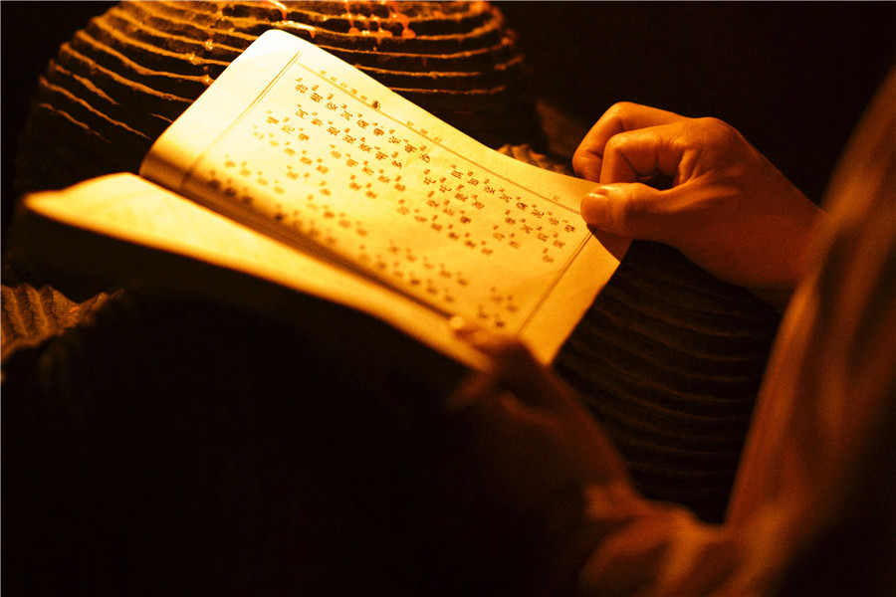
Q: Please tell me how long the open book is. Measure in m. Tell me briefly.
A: Roughly 0.280 m at its longest.
